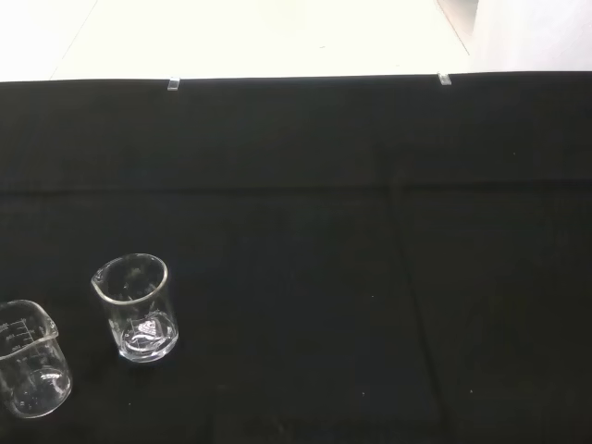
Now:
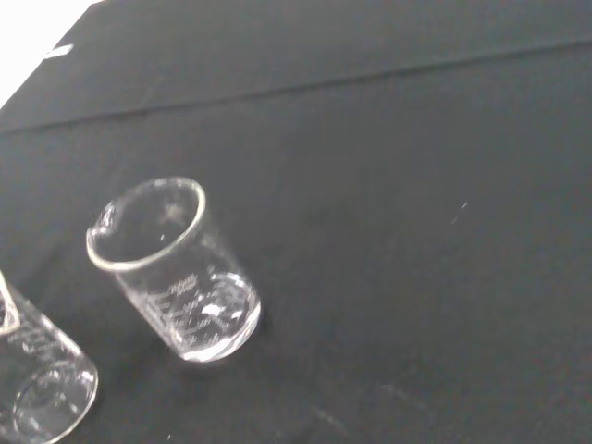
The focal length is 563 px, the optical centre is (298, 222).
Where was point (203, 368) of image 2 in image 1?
[144, 367]
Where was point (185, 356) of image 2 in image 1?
[132, 360]
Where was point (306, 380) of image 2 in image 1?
[209, 371]
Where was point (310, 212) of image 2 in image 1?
[202, 276]
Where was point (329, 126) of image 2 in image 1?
[210, 220]
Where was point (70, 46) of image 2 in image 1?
out of view
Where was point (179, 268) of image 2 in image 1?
[149, 306]
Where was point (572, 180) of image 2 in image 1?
[346, 268]
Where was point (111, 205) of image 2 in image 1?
[101, 268]
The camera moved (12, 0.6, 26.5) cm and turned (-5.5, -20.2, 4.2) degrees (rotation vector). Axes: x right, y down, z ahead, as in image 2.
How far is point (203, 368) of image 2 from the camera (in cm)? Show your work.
Match in image 1: (144, 367)
Lens distortion: small
Without the rotation = (144, 367) rotated by (5.5, 20.2, -4.2) degrees = (356, 310)
Shift in x = 356 - 203 = 153 px
Pixels from centre = 356 - 298 = 58 px
Depth = (focal length * move right - pixels from centre * move ahead) / shift = (563 * 12 - 58 * 26.5) / 153 = (6756 - 1537) / 153 = 5219 / 153 = 34.1 cm
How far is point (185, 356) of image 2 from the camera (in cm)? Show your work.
Match in image 1: (132, 360)
Lens distortion: small
Without the rotation = (132, 360) rotated by (5.5, 20.2, -4.2) degrees = (344, 304)
Shift in x = 344 - 185 = 159 px
Pixels from centre = 344 - 298 = 46 px
Depth = (focal length * move right - pixels from centre * move ahead) / shift = (563 * 12 - 46 * 26.5) / 159 = (6756 - 1219) / 159 = 5537 / 159 = 34.8 cm
